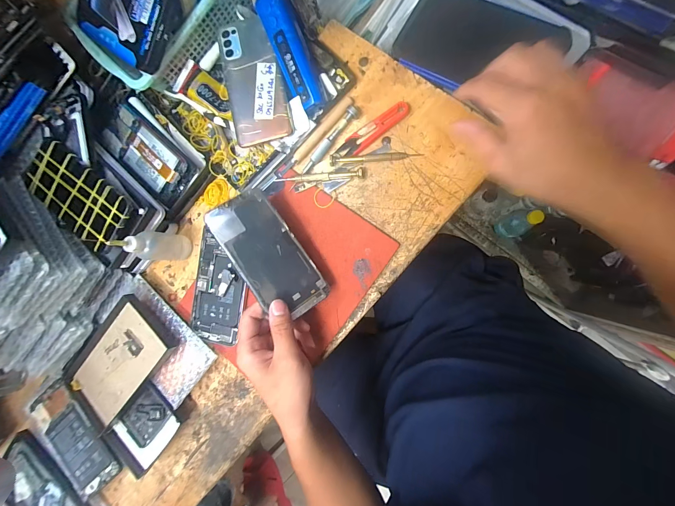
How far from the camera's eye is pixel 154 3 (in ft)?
1.021

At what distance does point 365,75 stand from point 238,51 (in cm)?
16.0

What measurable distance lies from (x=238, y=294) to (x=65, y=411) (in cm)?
29.3

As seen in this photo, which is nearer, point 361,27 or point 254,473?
point 361,27

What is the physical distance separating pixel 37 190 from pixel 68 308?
0.153 m

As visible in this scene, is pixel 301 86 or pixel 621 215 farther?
pixel 301 86

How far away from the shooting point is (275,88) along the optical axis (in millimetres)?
357

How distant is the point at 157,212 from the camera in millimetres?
371

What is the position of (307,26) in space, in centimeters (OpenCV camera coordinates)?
(-3.9, -29.1, 37.3)

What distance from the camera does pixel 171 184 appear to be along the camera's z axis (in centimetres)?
39.4

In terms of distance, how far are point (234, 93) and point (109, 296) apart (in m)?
0.328

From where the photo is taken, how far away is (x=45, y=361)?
15.26 inches

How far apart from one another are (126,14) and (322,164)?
0.904 feet

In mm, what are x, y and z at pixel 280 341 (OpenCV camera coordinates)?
(-59, 91, 299)

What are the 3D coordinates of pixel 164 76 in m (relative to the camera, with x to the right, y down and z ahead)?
(-0.223, -0.228, 0.375)

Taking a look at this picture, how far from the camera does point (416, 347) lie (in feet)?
1.495

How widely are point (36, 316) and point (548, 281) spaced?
1065 mm

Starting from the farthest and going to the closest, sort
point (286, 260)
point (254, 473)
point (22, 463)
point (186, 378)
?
point (254, 473)
point (22, 463)
point (186, 378)
point (286, 260)

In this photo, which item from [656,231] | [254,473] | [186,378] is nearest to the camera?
[656,231]

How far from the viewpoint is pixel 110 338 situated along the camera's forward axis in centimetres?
39.4

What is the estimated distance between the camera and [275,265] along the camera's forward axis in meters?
0.334

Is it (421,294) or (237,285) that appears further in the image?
(421,294)

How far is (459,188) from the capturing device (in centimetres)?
33.3
